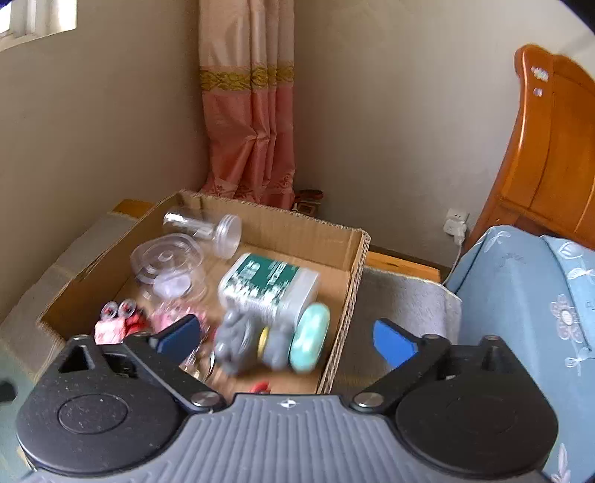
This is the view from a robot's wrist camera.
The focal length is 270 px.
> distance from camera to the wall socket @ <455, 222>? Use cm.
It's about 91.1 centimeters away.
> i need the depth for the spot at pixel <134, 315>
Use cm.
It's about 23.2 centimeters away.
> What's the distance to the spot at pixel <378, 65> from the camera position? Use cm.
Estimated at 69.5 centimeters.
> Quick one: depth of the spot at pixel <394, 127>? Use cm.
Roughly 81.0 centimeters from the viewpoint.
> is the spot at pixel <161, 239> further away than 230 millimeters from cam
yes
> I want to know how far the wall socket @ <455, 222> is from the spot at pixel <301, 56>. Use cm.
About 81.6 centimeters apart.
